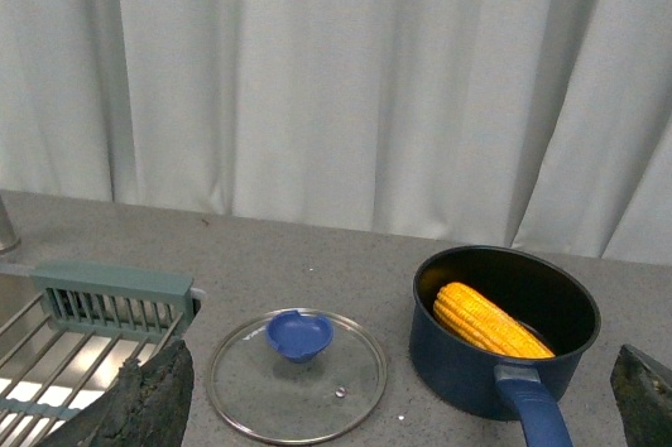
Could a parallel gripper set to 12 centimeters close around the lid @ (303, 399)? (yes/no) no
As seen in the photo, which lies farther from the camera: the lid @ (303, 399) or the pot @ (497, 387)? the lid
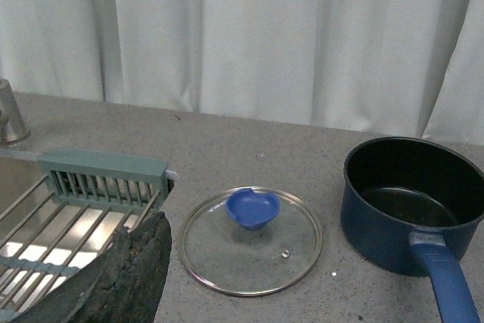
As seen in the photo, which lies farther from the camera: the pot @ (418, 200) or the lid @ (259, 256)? the pot
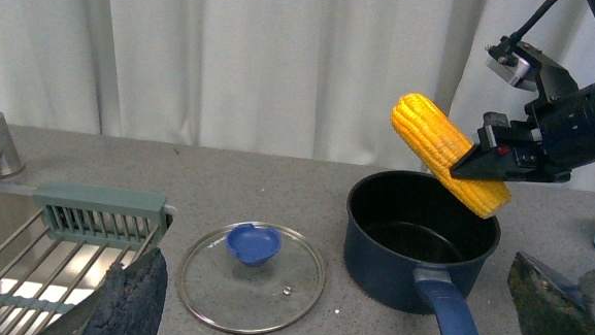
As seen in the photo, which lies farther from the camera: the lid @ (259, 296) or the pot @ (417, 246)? the pot
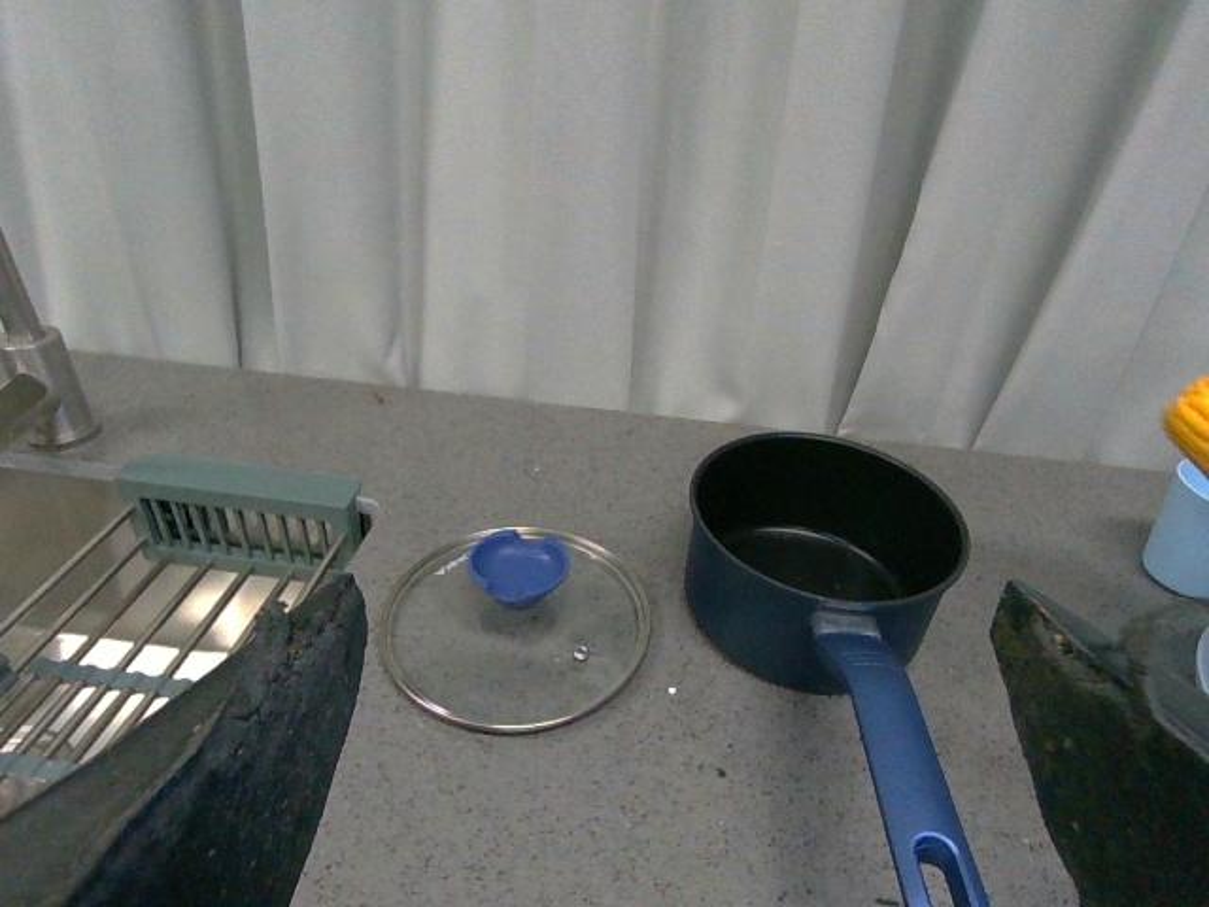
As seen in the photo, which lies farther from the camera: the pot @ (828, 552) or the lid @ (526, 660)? the pot
